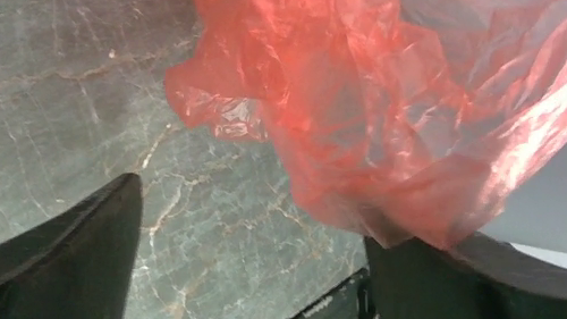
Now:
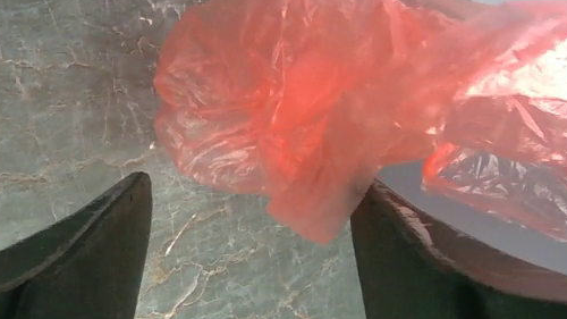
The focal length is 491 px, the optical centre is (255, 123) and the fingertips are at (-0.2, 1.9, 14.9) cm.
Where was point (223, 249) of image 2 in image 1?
[204, 157]
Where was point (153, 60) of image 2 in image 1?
out of view
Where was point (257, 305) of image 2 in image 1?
[246, 211]
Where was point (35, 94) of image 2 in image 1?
out of view
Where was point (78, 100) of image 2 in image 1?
[19, 8]
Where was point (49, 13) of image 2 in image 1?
out of view
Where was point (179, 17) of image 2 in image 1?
out of view
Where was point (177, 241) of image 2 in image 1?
[153, 153]
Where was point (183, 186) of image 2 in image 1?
[152, 95]
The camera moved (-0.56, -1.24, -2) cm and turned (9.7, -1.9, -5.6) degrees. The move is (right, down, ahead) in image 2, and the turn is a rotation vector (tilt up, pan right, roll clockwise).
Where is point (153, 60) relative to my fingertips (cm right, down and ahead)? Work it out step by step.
Match in image 1: out of view, so can't triangulate
Estimated depth ≈ 29.5 cm
Right of the camera = (x − centre x) × depth / focal length = (153 − 255) × 29.5 / 491 = -6.1 cm
Down from the camera = (y − centre y) × depth / focal length = (60 − 123) × 29.5 / 491 = -3.8 cm
Offset = (right, down, depth) − fingertips = (-6.1, -3.8, 29.5) − (-0.2, 1.9, 14.9) = (-5.9, -5.7, 14.6) cm
Would the fingertips close on that exact spot? no
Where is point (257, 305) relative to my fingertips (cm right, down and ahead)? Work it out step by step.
Match in image 1: (246, 211)
Lens distortion: small
Corrected for the turn = (246, 211) rotated by (-9.7, 1.9, 5.6) degrees = (249, 300)
Parallax in x = 249 − 257 = -8 px, too small to triangulate
Estimated depth ≈ 36.1 cm
Right of the camera = (x − centre x) × depth / focal length = (257 − 255) × 36.1 / 491 = 0.1 cm
Down from the camera = (y − centre y) × depth / focal length = (305 − 123) × 36.1 / 491 = 13.4 cm
Offset = (right, down, depth) − fingertips = (0.1, 13.4, 36.1) − (-0.2, 1.9, 14.9) = (0.3, 11.5, 21.2) cm
Would the fingertips close on that exact spot? no
